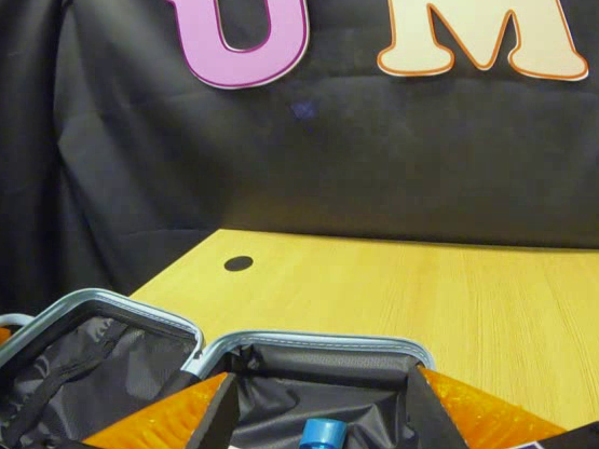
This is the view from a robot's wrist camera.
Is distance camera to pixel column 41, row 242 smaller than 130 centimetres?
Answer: yes
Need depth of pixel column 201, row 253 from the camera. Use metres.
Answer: around 0.713 metres
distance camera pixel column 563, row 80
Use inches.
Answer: around 16.7 inches
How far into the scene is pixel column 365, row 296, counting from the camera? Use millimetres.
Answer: around 528 millimetres
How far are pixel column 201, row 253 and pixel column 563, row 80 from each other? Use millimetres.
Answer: around 813 millimetres
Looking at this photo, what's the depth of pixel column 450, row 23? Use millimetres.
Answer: around 451 millimetres
